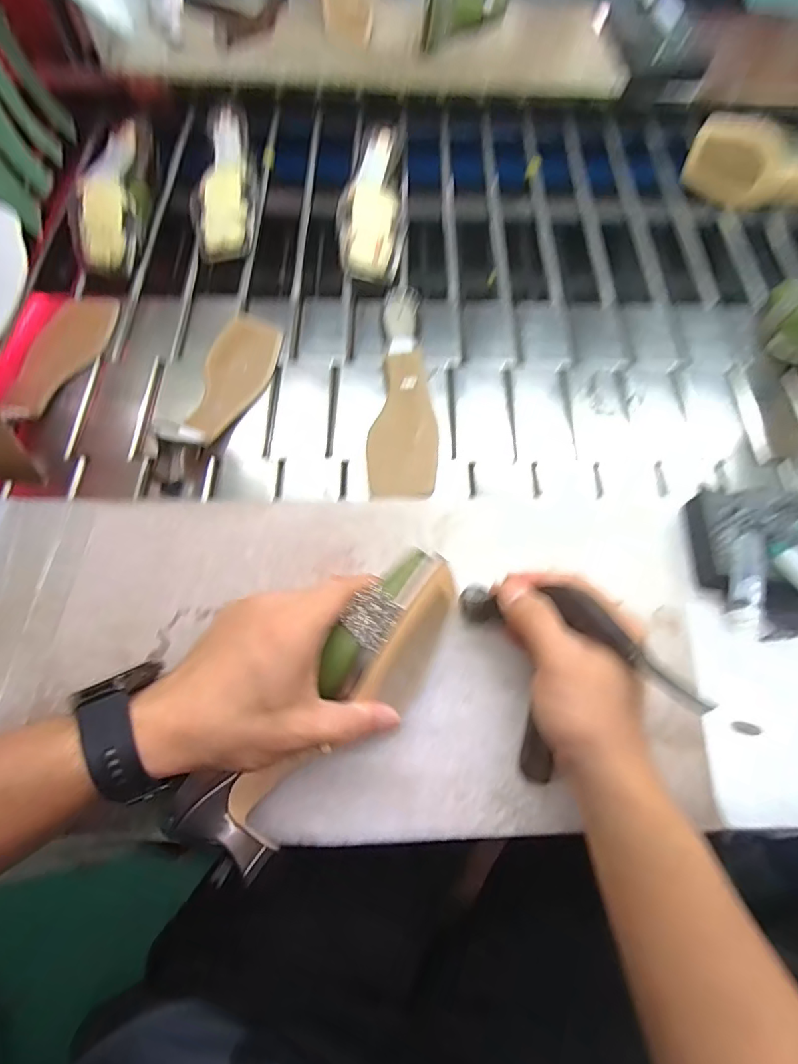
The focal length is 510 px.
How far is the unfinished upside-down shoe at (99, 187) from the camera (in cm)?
62.9
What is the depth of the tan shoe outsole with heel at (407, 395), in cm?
52.2
